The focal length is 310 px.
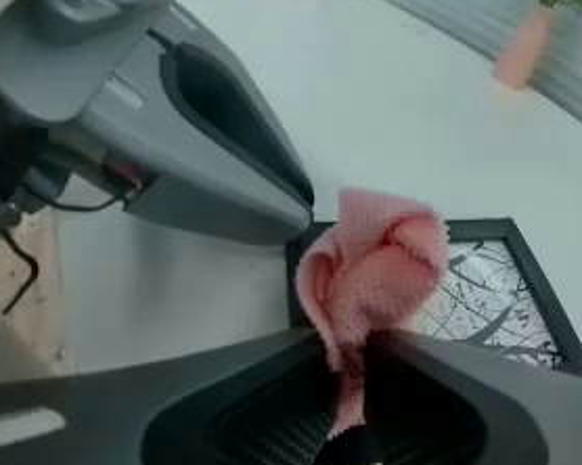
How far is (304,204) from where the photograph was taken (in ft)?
0.458

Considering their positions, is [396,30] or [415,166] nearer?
[415,166]

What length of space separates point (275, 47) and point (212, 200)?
29.9cm

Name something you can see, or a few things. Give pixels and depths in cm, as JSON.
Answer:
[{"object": "bunched pink cloth", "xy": [365, 256], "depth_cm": 11.0}]

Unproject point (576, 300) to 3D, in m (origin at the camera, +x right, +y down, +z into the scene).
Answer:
(0.187, 0.055, 0.162)

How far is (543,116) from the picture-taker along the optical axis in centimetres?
31.4

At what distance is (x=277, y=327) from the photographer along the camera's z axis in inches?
5.96

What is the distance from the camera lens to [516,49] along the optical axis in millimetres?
319

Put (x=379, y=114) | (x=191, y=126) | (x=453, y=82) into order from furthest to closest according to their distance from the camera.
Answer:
(x=453, y=82)
(x=379, y=114)
(x=191, y=126)

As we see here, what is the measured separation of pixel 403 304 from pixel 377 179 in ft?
0.420

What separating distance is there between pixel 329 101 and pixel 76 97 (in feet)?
0.755

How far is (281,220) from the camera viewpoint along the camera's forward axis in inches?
4.98

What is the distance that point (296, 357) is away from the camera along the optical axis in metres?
0.092

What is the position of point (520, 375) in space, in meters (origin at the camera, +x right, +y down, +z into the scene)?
(0.052, 0.037, 0.062)

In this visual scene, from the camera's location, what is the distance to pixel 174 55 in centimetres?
11.2

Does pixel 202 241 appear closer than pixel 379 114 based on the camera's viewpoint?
Yes

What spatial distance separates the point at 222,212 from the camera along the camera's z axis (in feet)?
0.376

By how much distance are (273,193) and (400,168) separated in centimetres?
13.6
